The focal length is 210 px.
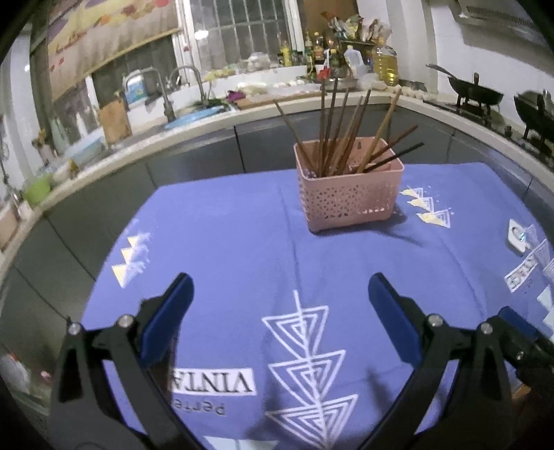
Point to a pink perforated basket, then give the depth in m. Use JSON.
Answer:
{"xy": [348, 194], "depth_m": 0.298}

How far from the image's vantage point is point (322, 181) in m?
0.277

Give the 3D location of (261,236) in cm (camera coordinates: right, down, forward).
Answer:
(-3.1, 2.9, 35.1)

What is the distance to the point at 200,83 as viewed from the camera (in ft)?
2.980

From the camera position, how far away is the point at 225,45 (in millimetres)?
1018

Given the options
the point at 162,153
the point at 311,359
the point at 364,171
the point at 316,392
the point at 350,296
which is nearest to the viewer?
the point at 316,392

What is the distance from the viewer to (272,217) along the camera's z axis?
1.266 feet

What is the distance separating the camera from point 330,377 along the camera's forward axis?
0.184 meters

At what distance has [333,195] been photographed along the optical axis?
0.974 feet

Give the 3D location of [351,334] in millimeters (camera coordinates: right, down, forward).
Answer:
(84, 137, 217)

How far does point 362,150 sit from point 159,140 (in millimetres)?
679

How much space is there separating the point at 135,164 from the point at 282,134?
58.8cm

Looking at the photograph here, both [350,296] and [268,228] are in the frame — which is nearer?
[350,296]

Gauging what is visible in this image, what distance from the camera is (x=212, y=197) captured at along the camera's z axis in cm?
46.9

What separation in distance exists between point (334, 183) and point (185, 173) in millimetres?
660

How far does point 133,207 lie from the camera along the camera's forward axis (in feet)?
2.462

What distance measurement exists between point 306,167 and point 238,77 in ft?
3.339

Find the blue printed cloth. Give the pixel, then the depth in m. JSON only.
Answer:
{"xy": [242, 242], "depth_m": 0.346}

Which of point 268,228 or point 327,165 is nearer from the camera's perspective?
point 327,165
